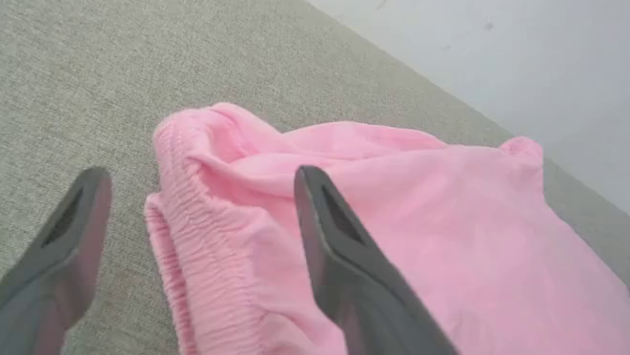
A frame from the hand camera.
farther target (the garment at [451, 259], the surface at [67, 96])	The garment at [451, 259]
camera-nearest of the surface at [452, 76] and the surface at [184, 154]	The surface at [184, 154]
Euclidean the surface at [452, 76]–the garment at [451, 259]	47.3 cm
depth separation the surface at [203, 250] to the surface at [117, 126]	4.4 cm
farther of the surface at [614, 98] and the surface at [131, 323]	The surface at [614, 98]
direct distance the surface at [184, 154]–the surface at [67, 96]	7.2 cm
